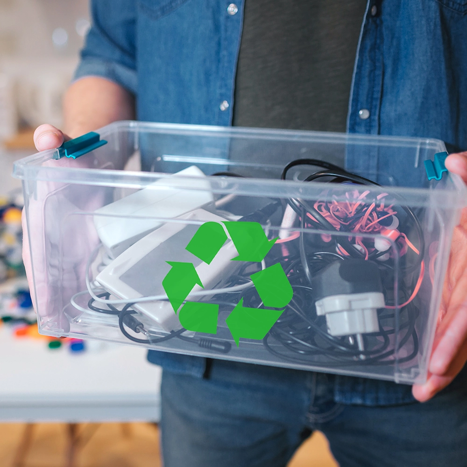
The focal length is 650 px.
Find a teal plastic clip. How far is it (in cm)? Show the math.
Location: (80, 145)
Endpoints: (53, 155), (104, 139)
Span in the image = sqrt((104 - 53)**2 + (155 - 139)**2) = 53 px
Physical span ~ 4.8 cm
Depth = focal length * physical span / span in the image = 650 * 4.8 / 53 = 58.9 cm
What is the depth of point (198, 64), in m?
0.68
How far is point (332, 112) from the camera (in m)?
0.67
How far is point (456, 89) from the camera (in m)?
0.65
